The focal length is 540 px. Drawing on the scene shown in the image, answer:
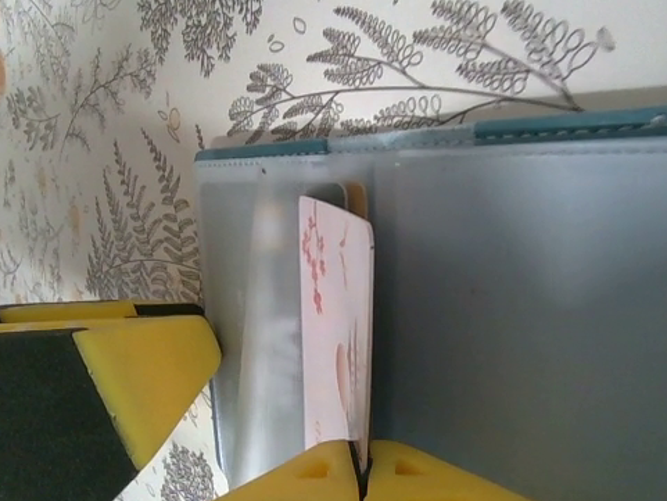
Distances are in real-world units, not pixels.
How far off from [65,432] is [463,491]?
0.303ft

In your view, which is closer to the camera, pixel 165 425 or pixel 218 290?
pixel 165 425

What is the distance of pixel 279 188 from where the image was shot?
0.134 metres

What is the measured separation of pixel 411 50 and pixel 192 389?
10.0 cm

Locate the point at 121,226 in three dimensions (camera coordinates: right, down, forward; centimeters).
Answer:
(-9.1, -1.0, 23.5)

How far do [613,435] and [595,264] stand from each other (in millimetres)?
25

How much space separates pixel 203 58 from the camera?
17.1 centimetres

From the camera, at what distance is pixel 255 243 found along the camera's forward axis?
14.6 cm

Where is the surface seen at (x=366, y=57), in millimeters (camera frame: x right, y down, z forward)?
(7, -42, 118)

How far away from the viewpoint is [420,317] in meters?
0.103

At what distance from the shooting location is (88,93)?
25.0cm

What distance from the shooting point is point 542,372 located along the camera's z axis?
85mm

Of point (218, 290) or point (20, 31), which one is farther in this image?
point (20, 31)

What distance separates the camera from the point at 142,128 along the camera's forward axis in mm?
210

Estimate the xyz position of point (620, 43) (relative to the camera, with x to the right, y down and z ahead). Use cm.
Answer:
(4.3, -3.1, 7.9)

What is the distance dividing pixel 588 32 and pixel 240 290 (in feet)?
0.359

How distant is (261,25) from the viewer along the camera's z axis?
14.6cm

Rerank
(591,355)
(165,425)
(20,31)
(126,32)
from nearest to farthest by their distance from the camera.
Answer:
1. (591,355)
2. (165,425)
3. (126,32)
4. (20,31)

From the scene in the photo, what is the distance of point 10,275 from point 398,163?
0.406m

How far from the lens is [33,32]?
0.990 ft

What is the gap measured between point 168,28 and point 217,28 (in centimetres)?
3.3

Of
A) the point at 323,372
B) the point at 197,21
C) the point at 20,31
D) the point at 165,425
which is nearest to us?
the point at 323,372

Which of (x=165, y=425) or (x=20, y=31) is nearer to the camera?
(x=165, y=425)
